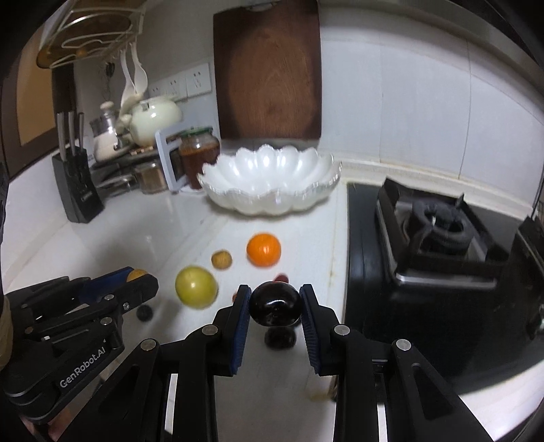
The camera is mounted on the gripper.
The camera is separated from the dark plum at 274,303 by 4.1 in.
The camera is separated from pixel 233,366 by 2.6 in.
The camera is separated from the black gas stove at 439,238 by 8.8 in.
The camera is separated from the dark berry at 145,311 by 8.0 in.
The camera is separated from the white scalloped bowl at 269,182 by 19.0 in.
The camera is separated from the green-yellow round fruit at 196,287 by 8.0 in.
